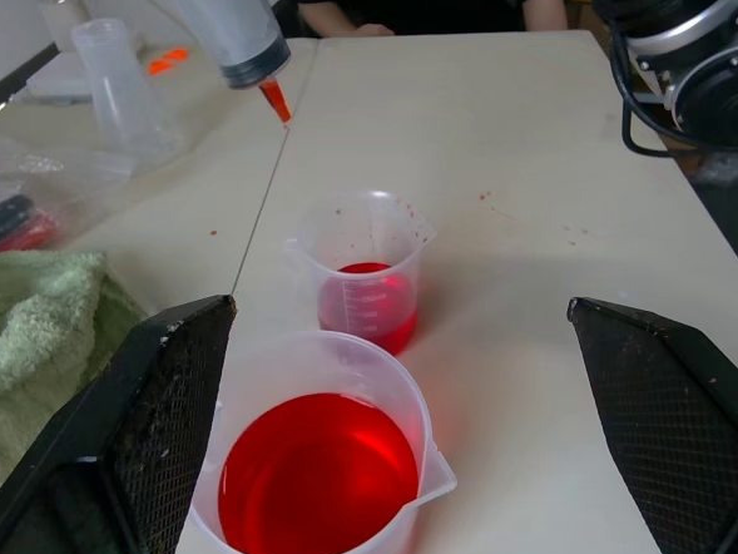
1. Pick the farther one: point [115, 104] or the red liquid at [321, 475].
point [115, 104]
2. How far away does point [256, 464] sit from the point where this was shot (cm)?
24
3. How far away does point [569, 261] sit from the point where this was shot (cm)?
39
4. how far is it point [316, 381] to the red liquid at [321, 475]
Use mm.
57
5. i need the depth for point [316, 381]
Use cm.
24
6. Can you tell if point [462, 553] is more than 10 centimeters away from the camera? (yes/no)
Yes.
